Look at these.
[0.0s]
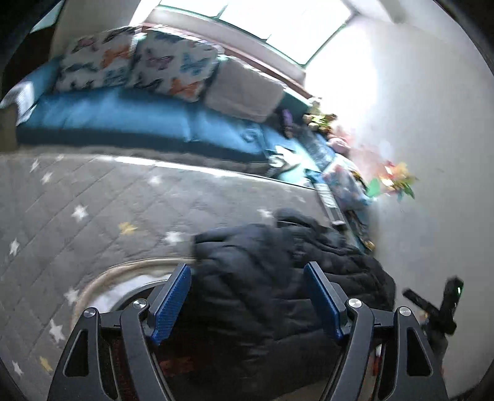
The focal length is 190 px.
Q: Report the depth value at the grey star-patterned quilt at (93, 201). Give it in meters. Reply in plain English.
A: The depth of the grey star-patterned quilt at (93, 201) is 0.23 meters.
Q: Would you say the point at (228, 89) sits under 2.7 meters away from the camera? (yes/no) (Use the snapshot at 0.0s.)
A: Yes
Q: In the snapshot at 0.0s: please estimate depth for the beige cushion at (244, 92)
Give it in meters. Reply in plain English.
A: The range from the camera to the beige cushion at (244, 92) is 1.33 meters.
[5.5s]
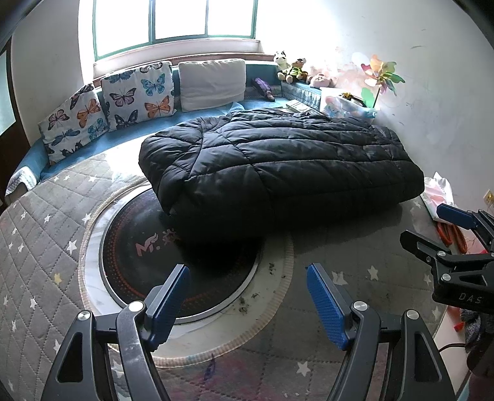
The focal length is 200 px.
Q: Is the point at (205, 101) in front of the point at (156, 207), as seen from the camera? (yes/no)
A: No
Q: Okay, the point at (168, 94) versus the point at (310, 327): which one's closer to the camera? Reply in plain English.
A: Depth-wise, of the point at (168, 94) and the point at (310, 327), the nearer is the point at (310, 327).
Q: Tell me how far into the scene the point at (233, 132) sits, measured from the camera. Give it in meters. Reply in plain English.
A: In this image, the depth of the point at (233, 132) is roughly 0.27 meters.
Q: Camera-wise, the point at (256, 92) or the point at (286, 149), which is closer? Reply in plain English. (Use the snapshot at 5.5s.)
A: The nearer to the camera, of the point at (256, 92) and the point at (286, 149), is the point at (286, 149).
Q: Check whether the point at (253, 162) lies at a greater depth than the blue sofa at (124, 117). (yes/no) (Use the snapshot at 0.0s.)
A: Yes
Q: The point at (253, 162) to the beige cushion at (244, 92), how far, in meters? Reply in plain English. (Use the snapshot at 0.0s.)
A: distance from the point at (253, 162) to the beige cushion at (244, 92) is roughly 0.65 meters
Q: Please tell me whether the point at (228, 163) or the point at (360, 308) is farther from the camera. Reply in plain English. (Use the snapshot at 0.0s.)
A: Looking at the point at (228, 163) and the point at (360, 308), the one further back is the point at (228, 163).
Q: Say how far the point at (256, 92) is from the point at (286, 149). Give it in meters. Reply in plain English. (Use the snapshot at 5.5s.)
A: As the crow flies, the point at (256, 92) to the point at (286, 149) is 1.93 meters.
